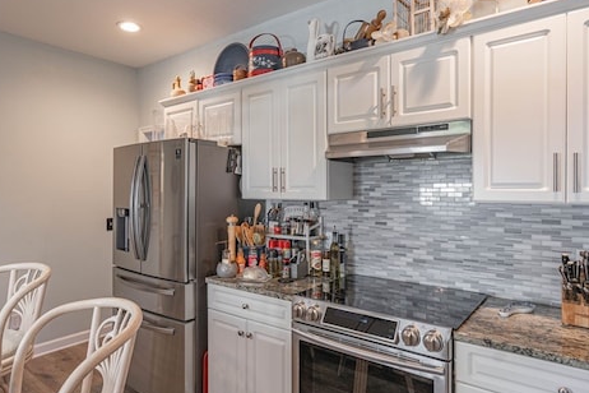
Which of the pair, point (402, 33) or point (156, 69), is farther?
point (156, 69)

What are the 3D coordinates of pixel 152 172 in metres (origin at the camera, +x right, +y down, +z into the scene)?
(-0.96, -0.16, 2.64)

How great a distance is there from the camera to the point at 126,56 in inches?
146

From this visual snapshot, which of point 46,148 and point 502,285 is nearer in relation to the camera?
point 502,285

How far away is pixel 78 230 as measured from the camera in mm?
3589

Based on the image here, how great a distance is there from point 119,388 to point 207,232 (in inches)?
55.0

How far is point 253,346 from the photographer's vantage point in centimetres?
225

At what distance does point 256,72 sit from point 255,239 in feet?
3.64

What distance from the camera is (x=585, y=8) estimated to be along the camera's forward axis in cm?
155

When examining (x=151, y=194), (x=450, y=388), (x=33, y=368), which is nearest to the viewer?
(x=450, y=388)

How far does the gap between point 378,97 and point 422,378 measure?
134 centimetres

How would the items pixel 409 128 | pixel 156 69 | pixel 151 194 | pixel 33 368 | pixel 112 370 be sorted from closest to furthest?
pixel 112 370 → pixel 409 128 → pixel 151 194 → pixel 33 368 → pixel 156 69

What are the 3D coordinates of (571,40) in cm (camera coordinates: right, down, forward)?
(109, -62, 157)

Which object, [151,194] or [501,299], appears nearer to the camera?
[501,299]

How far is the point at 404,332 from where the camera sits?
166 cm

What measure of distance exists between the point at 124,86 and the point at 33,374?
2.69 m

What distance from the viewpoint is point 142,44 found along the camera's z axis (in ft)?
11.1

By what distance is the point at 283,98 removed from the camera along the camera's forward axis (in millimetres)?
2464

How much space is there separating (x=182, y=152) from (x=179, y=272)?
76 centimetres

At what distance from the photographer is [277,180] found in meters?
2.52

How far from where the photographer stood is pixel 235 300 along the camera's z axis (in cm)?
235

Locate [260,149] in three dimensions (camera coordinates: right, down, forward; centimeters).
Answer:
(-23, -31, 262)

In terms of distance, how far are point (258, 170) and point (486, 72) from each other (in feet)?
4.76
